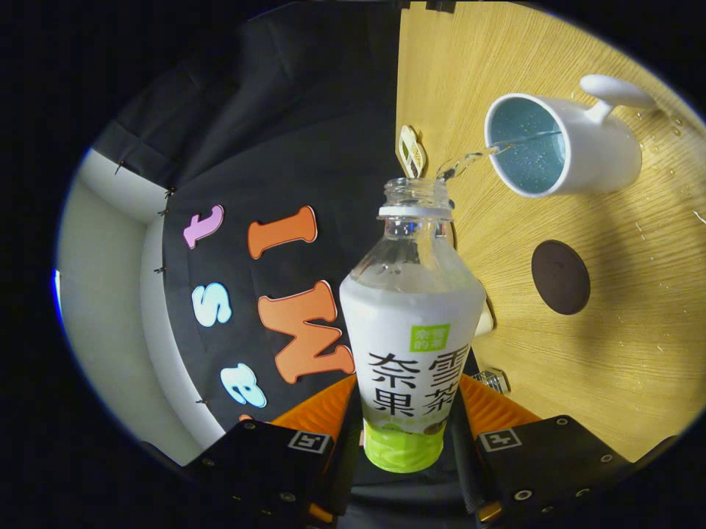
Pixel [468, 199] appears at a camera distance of 0.397 metres.
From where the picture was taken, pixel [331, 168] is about 0.899 metres away.
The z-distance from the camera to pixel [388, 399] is 0.092 metres.
